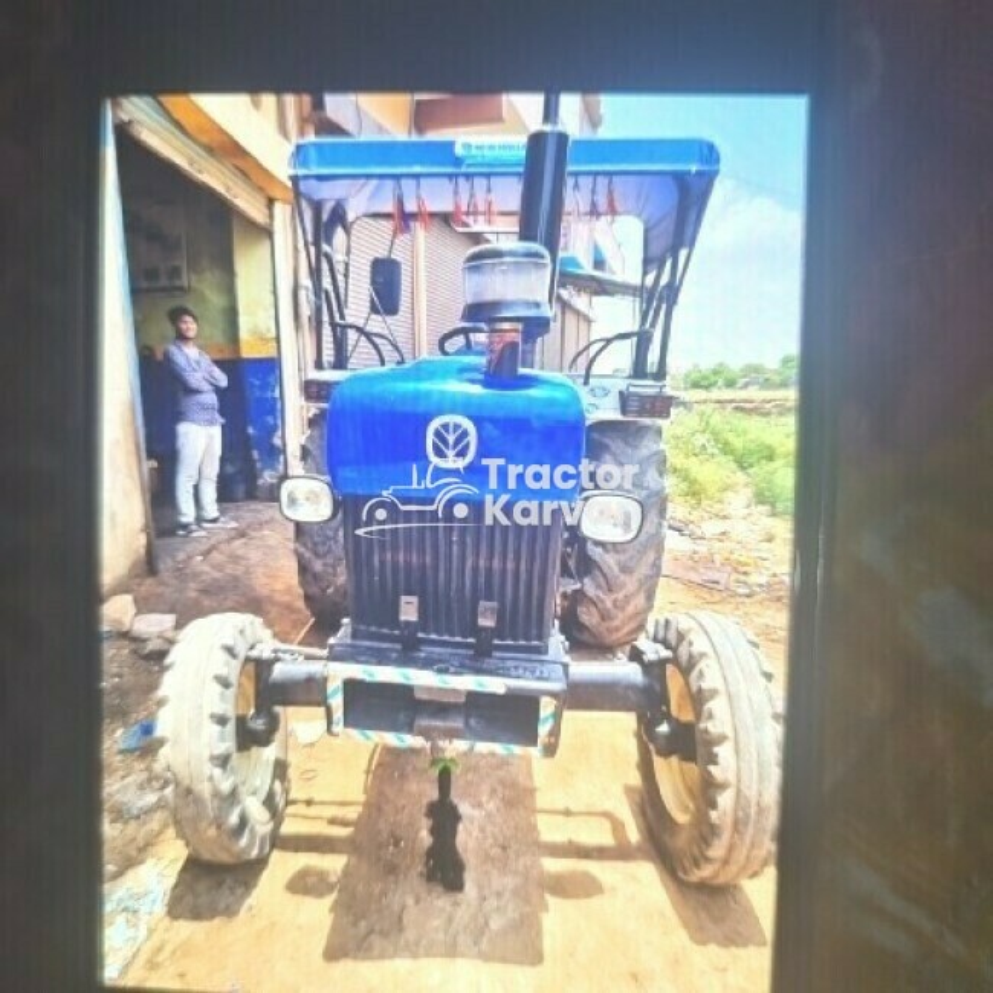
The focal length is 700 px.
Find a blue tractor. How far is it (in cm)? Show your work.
Location: (489, 523)
Edge pixels: (459, 883), (550, 95)
Apparent size = √((550 − 459)² + (883 − 95)²) = 793 px
Real size ≈ 269.2 cm
Depth = focal length × real size ÷ apparent size = 700 × 269.2 ÷ 793 = 237.6 cm
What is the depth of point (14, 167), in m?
2.361
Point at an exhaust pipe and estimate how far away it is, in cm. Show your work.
Location: (544, 200)
Edge pixels: (532, 362), (550, 93)
Apparent size = √((550 − 532)² + (362 − 93)²) = 270 px
Real size ≈ 89.5 cm
Depth = focal length × real size ÷ apparent size = 700 × 89.5 ÷ 270 = 232.0 cm
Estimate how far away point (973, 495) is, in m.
2.183
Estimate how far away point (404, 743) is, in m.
2.356
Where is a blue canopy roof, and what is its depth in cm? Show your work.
Location: (501, 177)
Edge pixels: (291, 165), (712, 187)
Apparent size = √((712 − 291)² + (187 − 165)²) = 422 px
Real size ≈ 144.6 cm
Depth = focal length × real size ÷ apparent size = 700 × 144.6 ÷ 422 = 239.9 cm
